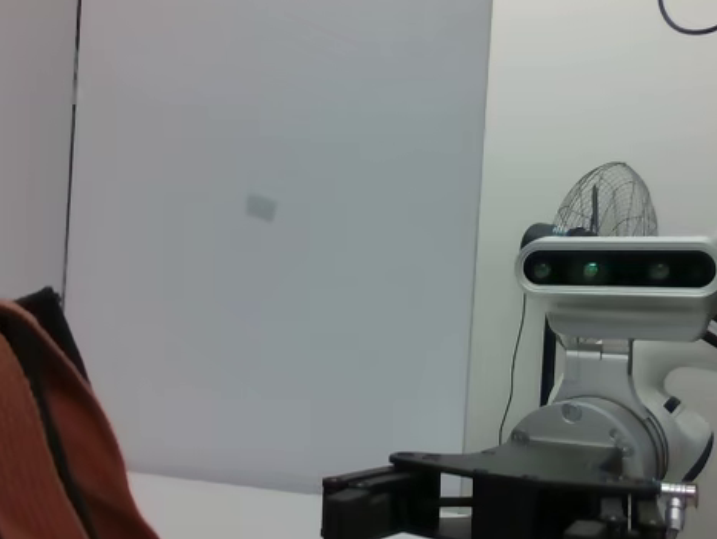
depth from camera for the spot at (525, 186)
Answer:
8.4 ft
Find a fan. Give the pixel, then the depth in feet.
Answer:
(602, 208), 8.3 ft
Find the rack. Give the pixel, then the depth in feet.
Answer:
I can't see the rack here.
